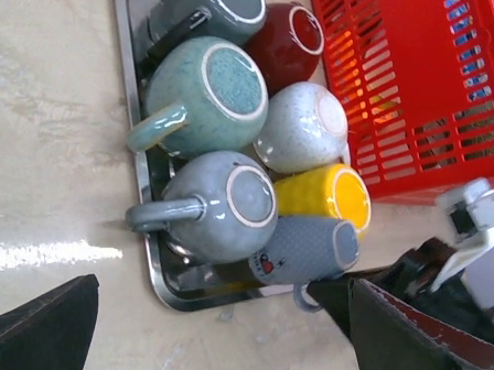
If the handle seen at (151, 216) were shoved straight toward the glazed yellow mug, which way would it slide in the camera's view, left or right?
Right

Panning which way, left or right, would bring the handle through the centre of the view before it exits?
Left

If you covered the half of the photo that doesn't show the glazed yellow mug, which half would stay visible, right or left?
Right

